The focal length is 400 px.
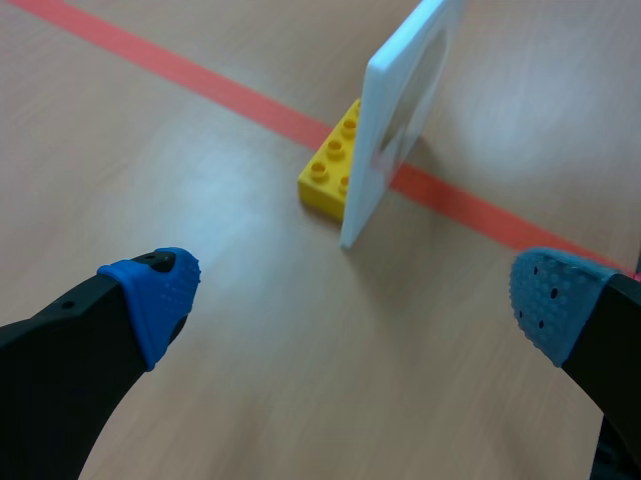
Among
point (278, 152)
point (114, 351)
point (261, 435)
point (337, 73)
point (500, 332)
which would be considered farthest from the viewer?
point (337, 73)

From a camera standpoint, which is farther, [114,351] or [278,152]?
[278,152]

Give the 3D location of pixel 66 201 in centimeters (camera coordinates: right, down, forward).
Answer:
(-13.2, -2.3, 19.9)

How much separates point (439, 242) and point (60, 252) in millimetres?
186

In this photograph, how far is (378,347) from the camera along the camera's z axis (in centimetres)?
17.8

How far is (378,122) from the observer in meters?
0.13

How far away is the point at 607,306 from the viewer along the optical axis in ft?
0.26

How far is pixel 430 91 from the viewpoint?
0.20 meters

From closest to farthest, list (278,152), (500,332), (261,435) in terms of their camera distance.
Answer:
(261,435), (500,332), (278,152)

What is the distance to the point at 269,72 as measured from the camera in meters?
0.25

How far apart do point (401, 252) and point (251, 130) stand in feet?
0.36

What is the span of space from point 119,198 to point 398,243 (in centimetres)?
14.5

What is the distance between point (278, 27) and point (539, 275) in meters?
0.25

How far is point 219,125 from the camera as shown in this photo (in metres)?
0.23

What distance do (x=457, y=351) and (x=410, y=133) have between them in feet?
0.35

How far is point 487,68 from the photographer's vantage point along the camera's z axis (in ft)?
0.85

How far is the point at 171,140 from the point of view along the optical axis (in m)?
0.22

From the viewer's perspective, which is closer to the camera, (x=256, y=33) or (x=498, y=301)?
(x=498, y=301)

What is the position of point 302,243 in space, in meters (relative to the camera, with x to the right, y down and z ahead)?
(-0.011, -0.002, 0.197)

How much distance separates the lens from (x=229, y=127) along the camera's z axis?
8.89 inches

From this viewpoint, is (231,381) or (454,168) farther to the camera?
(454,168)

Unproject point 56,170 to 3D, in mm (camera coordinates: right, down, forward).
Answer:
(-142, -41, 207)

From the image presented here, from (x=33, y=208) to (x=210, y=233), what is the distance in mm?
91
